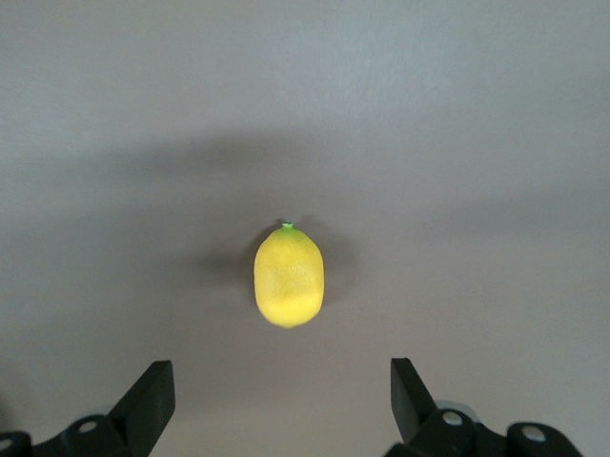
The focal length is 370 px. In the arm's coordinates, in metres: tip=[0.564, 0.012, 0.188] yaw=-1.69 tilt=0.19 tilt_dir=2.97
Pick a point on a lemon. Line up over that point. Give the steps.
Lemon: pixel (289, 267)
Spot straight below the gripper: (293, 254)
Gap right in the picture ≈ -0.003 m
Gap up in the picture ≈ -0.009 m
Picture right, in the arm's axes = (cos(yaw), sin(yaw)) = (cos(-1.69), sin(-1.69)) = (-0.119, -0.993)
Picture up, in the arm's axes = (-sin(yaw), cos(yaw)) = (0.993, -0.119)
Move = gap right × picture right + gap up × picture up = -0.003 × (-0.119, -0.993) + (-0.009) × (0.993, -0.119) = (-0.009, 0.004) m
Target = tip + move = (0.564, 0.012) + (-0.009, 0.004) = (0.555, 0.016) m
Length of the move = √((-0.009)² + 0.004²) = 0.010 m
Already lined up (within 0.02 m)? 0.010 < 0.02, so yes
